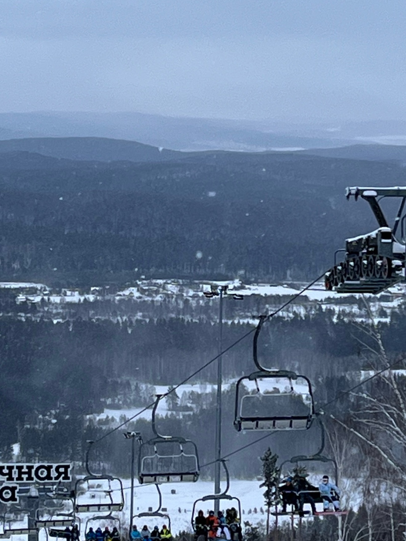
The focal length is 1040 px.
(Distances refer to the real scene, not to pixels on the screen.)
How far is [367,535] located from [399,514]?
2.61 meters

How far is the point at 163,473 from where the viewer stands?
24.7 metres

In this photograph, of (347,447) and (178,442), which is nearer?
(178,442)

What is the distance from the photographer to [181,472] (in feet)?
82.0

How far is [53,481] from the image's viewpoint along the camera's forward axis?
52.5 ft

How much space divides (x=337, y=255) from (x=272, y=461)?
48645 millimetres

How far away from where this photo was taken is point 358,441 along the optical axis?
57.7 metres

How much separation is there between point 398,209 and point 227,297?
18.5 m

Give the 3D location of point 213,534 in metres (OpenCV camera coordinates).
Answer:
(0.27, 6.82, 27.09)

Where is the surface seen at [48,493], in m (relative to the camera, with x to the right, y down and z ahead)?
(-4.34, 6.25, 29.25)

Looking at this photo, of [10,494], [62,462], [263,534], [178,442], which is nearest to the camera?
[10,494]

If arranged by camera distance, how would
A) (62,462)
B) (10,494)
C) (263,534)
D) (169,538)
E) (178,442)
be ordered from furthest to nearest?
(263,534) > (169,538) > (178,442) > (62,462) > (10,494)

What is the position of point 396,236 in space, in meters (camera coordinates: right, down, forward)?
(3.45, -0.61, 18.64)

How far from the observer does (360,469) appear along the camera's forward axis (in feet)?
217

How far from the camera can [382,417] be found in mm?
60508

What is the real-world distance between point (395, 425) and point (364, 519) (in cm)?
2885

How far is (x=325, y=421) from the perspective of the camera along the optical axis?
230ft

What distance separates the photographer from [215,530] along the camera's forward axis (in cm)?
2717

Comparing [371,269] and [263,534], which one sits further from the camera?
[263,534]

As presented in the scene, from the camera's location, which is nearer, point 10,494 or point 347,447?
point 10,494

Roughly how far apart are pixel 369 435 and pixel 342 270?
129 ft

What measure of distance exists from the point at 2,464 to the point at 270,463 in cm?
5231

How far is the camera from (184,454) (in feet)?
75.2
